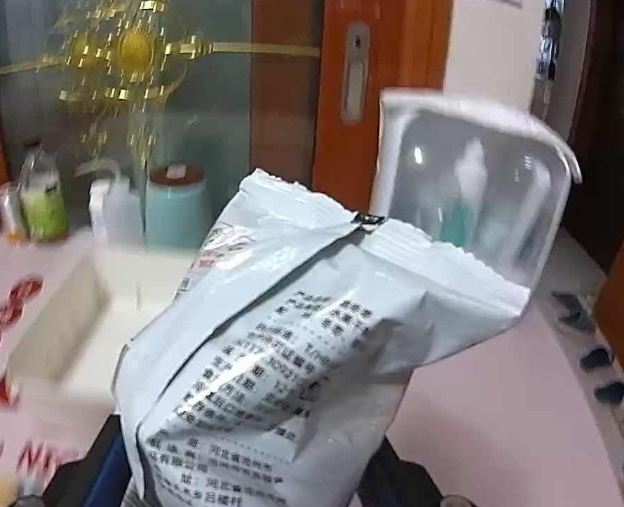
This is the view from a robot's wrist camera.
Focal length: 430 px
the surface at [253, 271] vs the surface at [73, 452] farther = The surface at [73, 452]
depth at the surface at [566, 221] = 294.2cm
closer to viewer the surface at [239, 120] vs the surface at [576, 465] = The surface at [576, 465]
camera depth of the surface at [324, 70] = 62.6cm
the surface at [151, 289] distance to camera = 54.6cm
